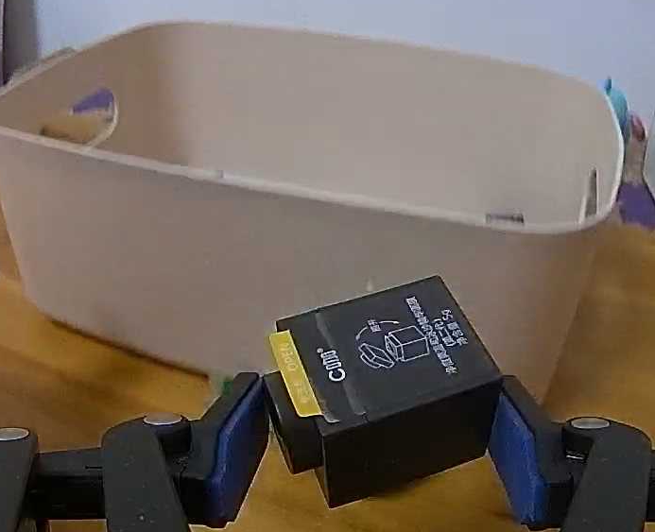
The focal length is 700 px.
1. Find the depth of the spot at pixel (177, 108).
0.469 meters.
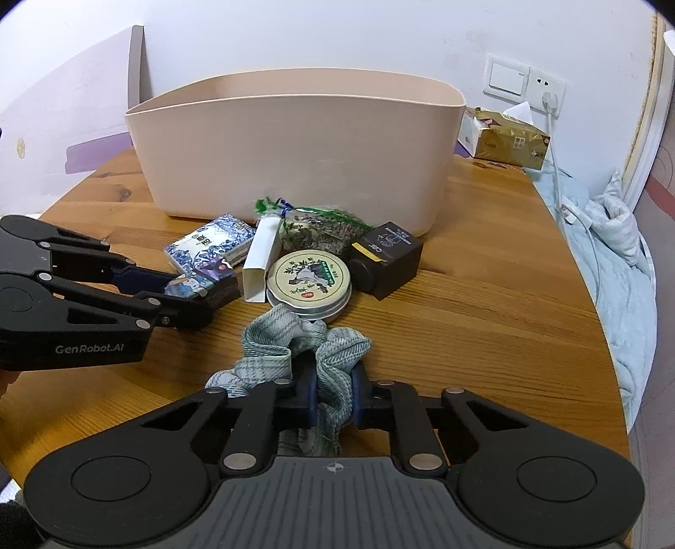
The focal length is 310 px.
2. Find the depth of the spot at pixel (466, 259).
0.246 meters.
